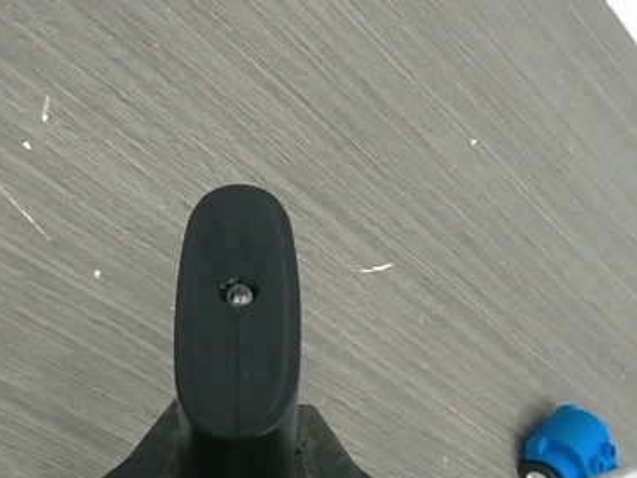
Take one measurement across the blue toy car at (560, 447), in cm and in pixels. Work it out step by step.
Actual size: about 5.8 cm
Edges: (521, 461), (609, 430)
Apparent size = sqrt((609 - 521)^2 + (461 - 430)^2) = 93 px
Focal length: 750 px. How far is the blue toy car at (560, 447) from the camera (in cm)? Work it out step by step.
Depth = focal length * actual size / apparent size = 750 * 5.8 / 93 = 46.8 cm
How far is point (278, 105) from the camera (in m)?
0.364
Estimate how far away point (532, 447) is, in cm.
44.1
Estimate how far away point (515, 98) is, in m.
0.489
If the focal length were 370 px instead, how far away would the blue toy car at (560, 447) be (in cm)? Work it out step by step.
Depth = focal length * actual size / apparent size = 370 * 5.8 / 93 = 23.1 cm
